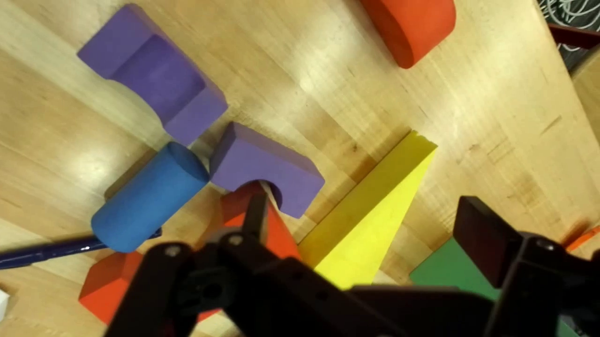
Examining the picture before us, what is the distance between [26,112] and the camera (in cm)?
21.6

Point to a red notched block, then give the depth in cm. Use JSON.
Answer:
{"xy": [281, 234], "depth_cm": 26.1}

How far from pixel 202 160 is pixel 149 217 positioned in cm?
5.6

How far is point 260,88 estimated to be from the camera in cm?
24.9

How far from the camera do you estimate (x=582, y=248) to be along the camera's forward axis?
46.4cm

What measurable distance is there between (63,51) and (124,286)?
0.16 meters

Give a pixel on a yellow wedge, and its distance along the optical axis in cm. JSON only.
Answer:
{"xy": [375, 217], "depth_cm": 27.3}

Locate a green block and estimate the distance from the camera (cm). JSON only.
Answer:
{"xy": [452, 267], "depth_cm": 35.8}

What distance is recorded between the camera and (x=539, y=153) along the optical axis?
362 mm

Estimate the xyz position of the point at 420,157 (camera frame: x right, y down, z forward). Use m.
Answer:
(0.095, -0.009, 0.272)

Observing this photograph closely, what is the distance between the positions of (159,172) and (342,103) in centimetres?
14.4

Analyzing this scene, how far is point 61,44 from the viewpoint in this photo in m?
0.21

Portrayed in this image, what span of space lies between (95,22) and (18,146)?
0.10 metres

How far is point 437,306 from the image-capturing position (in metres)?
0.09

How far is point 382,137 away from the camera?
296mm

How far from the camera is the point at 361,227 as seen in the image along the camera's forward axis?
0.903 ft

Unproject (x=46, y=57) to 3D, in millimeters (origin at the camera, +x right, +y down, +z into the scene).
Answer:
(-153, -67, 207)

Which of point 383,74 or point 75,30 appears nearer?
point 75,30

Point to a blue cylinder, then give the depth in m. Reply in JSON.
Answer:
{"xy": [150, 197], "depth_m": 0.224}

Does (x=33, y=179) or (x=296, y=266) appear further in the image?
(x=33, y=179)

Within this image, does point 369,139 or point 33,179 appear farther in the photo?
point 369,139

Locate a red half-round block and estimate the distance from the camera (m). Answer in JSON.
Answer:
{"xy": [414, 28], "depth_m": 0.218}
